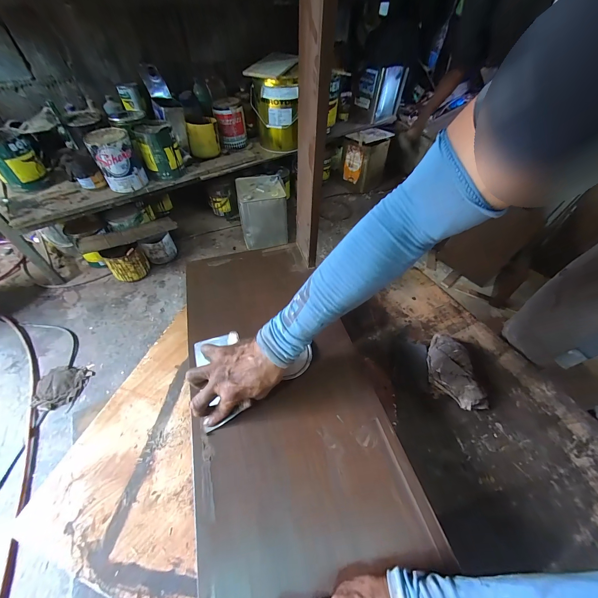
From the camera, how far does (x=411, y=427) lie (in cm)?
52.2

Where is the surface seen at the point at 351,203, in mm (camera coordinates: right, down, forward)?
(382, -688, 1898)

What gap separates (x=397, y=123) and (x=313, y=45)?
2.233 meters

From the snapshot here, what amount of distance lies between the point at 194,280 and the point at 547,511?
77.9cm

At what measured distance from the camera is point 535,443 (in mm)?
500

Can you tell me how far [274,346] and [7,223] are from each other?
1.382 m

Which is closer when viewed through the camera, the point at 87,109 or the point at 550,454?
the point at 550,454

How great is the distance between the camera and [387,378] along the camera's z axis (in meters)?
0.575

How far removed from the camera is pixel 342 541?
33.7cm

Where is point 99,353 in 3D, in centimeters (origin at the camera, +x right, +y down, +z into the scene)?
(-81.3, 22.4, 107.2)

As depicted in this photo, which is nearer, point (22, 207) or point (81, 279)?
point (22, 207)

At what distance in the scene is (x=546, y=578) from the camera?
0.703 ft

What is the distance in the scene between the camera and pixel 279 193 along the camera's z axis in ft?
4.475

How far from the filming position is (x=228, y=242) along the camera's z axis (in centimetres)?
156.4

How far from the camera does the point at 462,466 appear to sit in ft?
1.542

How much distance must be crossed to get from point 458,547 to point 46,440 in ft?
3.880

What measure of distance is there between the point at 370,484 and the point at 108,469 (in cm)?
43.8

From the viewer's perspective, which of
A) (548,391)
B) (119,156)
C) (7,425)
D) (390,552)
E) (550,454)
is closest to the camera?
(390,552)

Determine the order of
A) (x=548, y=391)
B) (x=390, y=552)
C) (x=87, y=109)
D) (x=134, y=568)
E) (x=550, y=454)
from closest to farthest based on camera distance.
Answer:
(x=390, y=552) < (x=134, y=568) < (x=550, y=454) < (x=548, y=391) < (x=87, y=109)

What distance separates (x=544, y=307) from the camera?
1.728ft

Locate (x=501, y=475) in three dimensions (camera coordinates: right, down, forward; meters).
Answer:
(0.357, 0.312, 0.464)

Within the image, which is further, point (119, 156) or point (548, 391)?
point (119, 156)

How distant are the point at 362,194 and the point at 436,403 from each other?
67.70 inches
